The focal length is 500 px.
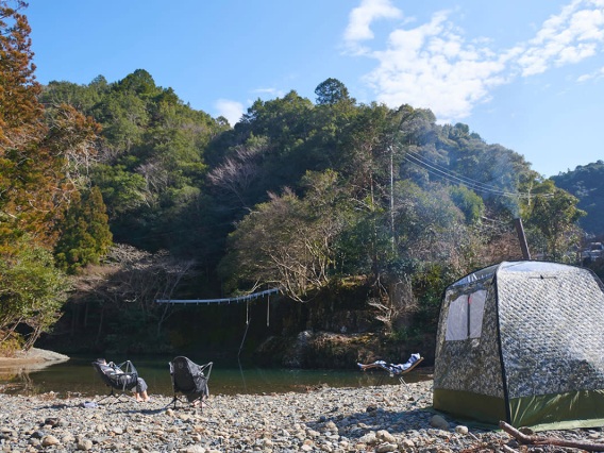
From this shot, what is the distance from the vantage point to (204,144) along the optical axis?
44575 mm

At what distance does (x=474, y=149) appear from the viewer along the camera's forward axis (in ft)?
103

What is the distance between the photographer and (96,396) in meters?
11.1

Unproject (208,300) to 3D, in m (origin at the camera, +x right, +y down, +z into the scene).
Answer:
(-5.74, 4.56, 30.83)

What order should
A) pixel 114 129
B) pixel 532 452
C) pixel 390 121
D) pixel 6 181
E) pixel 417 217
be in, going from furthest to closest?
1. pixel 114 129
2. pixel 390 121
3. pixel 417 217
4. pixel 6 181
5. pixel 532 452

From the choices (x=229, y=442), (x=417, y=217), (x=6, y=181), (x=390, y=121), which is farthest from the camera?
(x=390, y=121)

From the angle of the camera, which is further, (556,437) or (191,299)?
(191,299)

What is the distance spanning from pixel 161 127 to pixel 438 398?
141ft

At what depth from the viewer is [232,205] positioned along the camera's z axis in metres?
35.5

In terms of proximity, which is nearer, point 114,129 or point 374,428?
point 374,428

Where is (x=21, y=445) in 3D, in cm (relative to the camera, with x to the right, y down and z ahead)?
(-282, 220, 504)

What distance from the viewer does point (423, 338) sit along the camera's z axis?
18338 millimetres

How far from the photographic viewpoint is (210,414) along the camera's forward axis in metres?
7.48

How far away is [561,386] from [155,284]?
27.7 meters

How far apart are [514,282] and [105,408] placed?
665 cm

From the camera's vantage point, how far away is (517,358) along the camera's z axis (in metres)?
5.26

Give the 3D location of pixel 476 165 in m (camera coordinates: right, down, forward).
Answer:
(10.57, -3.70, 30.05)

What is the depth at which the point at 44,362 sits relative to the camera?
21.5 meters

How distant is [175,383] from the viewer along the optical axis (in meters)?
7.83

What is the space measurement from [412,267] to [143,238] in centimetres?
2178

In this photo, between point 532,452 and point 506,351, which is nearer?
point 532,452

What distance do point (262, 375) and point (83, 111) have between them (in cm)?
3432

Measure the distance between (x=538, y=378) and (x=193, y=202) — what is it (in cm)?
3133
